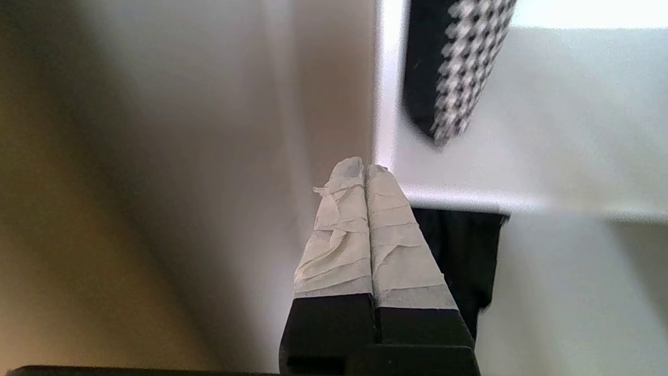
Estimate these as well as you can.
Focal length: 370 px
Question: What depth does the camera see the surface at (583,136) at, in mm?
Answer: 425 millimetres

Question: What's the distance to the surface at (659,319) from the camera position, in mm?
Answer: 723 millimetres

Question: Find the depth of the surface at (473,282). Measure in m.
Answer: 0.721 metres

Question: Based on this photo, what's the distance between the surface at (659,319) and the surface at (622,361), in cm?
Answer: 13.4 centimetres

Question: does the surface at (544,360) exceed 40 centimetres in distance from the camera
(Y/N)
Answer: Y

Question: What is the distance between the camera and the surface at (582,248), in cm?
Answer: 85.0 centimetres

